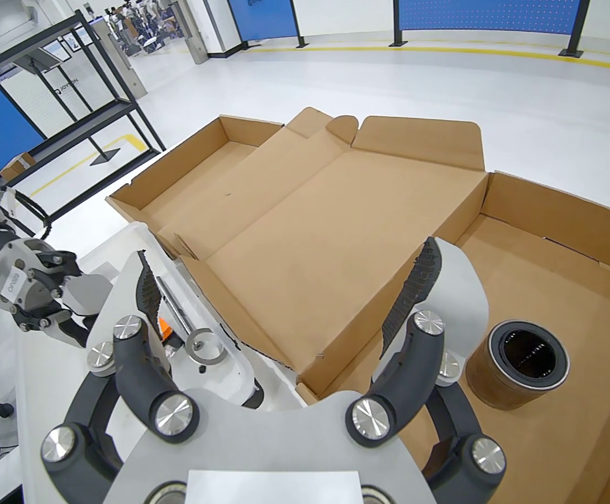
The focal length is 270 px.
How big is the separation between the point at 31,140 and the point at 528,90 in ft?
17.317

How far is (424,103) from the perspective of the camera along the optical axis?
1.796m

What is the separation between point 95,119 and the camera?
149.9 centimetres

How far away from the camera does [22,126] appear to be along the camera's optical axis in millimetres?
3000

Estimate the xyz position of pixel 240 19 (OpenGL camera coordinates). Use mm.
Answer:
(-920, 3246, -3455)

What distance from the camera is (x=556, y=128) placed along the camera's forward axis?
4.467 ft

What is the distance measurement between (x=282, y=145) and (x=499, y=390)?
445 mm

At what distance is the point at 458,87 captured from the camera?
1815 millimetres

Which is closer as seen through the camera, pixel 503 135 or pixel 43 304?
pixel 43 304

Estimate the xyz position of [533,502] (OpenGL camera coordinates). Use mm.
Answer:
(168, -184, -195)

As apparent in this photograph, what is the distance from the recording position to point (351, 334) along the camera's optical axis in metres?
0.253

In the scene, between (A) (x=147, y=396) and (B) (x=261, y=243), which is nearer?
(A) (x=147, y=396)

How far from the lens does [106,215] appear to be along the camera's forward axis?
0.580 metres

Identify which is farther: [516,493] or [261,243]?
[261,243]

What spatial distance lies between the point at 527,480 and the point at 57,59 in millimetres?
4611

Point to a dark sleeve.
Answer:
(520,363)

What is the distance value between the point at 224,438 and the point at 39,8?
672.8 centimetres

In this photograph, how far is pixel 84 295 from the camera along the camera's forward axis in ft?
0.802
